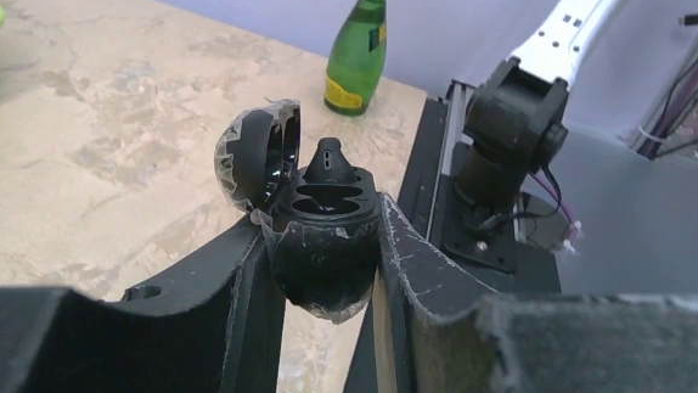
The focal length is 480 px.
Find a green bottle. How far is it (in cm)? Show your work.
Position in the image: (358, 54)
Edge pixels: (339, 32), (385, 43)
Apparent size = √((385 - 339)² + (43 - 32)²) = 47 px
Actual size ≈ 5.7 cm
Distance = focal length × actual size / apparent size = 480 × 5.7 / 47 = 58.2 cm
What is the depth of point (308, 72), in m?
0.681
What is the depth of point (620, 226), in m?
0.529
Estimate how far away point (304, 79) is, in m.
0.659
